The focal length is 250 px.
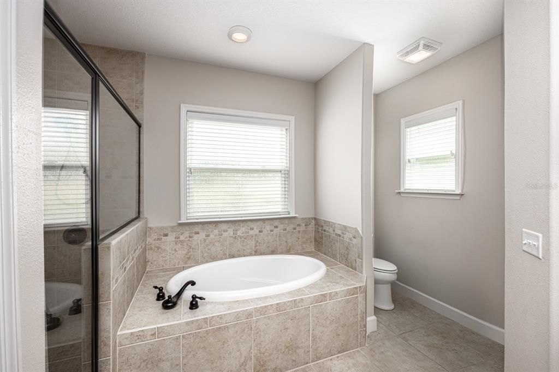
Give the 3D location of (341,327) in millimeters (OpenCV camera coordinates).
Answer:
(504, 1153, 2041)

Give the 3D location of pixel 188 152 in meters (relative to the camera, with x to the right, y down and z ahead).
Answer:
(-0.95, -0.35, 2.60)

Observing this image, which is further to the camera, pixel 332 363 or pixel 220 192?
pixel 220 192

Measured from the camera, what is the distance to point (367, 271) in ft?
7.46

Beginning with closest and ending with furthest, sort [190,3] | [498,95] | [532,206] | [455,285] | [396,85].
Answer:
1. [532,206]
2. [190,3]
3. [498,95]
4. [455,285]
5. [396,85]

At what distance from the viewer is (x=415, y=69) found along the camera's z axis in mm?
2740

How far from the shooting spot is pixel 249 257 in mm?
2703

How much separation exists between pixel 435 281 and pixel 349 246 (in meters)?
1.09

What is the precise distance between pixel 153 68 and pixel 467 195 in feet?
10.8

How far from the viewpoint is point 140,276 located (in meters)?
2.15

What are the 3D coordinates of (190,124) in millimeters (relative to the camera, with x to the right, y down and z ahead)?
(-933, -647, 2621)

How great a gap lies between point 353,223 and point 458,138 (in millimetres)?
1320

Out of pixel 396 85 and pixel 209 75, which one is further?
pixel 396 85

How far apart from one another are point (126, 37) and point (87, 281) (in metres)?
2.03

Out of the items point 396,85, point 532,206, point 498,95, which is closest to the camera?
point 532,206

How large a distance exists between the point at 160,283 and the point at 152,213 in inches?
27.6

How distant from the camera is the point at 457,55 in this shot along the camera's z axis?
2.46m

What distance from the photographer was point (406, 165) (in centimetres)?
305

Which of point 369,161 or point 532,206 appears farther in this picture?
point 369,161

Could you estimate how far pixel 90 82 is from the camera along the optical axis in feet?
4.32

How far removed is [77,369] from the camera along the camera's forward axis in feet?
3.86

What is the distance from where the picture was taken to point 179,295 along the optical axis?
181cm

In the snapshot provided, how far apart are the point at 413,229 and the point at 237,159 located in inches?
86.5
